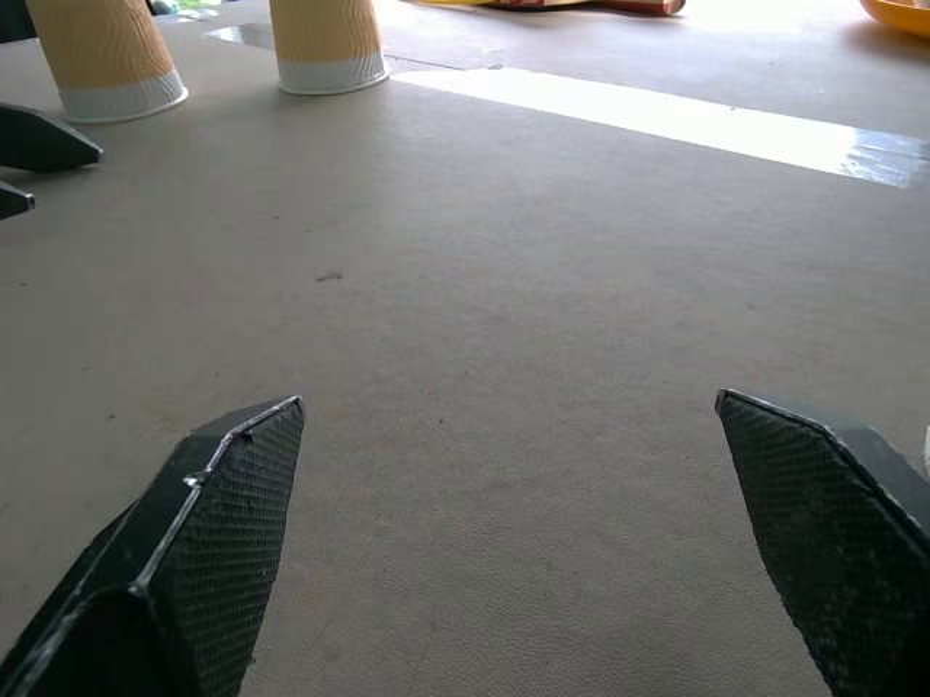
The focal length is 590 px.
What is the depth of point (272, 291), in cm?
19.6
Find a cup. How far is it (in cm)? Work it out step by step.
Pixel: (108, 57)
Opposite edges: (52, 71), (159, 33)
Apparent size = sqrt((159 - 52)^2 + (71 - 33)^2) = 114 px
Actual size: about 6.7 cm
Depth = focal length * actual size / apparent size = 590 * 6.7 / 114 = 34.7 cm
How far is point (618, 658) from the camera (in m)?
0.103
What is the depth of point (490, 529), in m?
0.124
